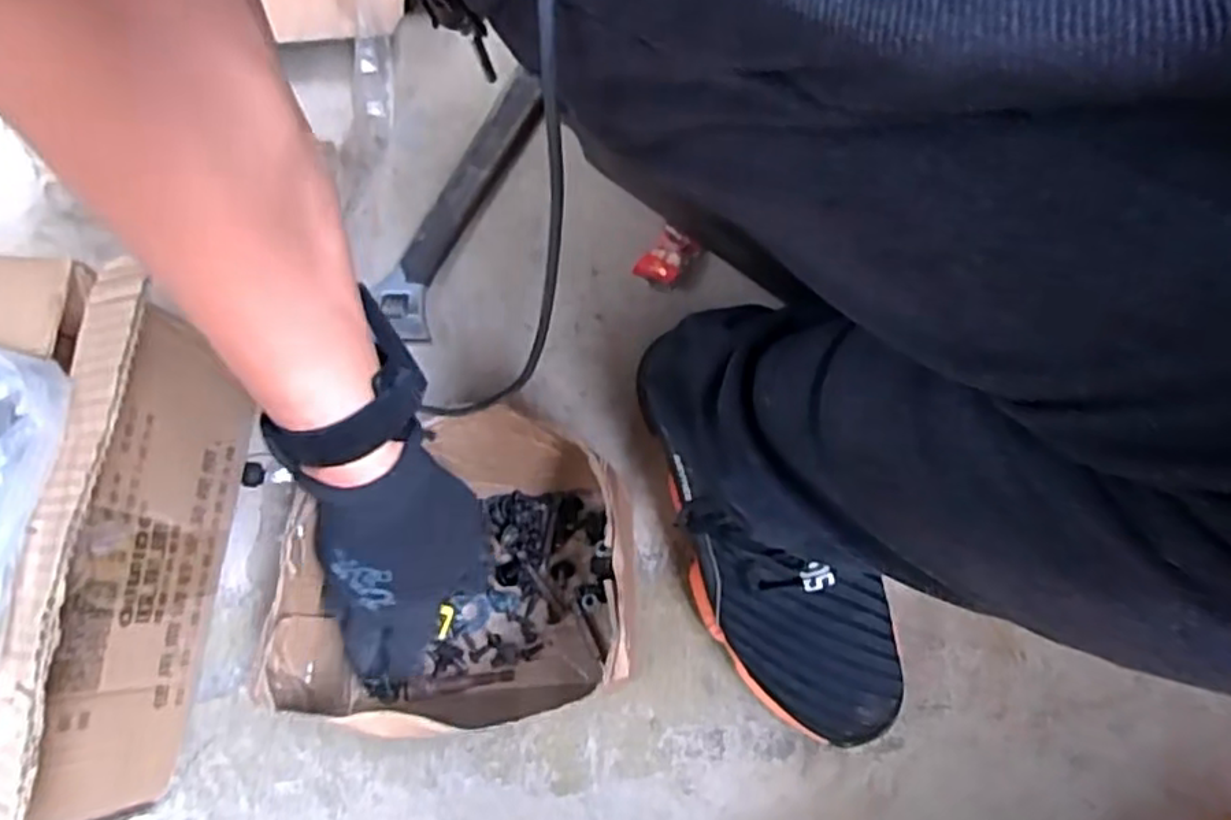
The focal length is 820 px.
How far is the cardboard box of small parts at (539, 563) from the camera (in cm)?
48.9
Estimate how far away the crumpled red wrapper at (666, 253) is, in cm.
58.1
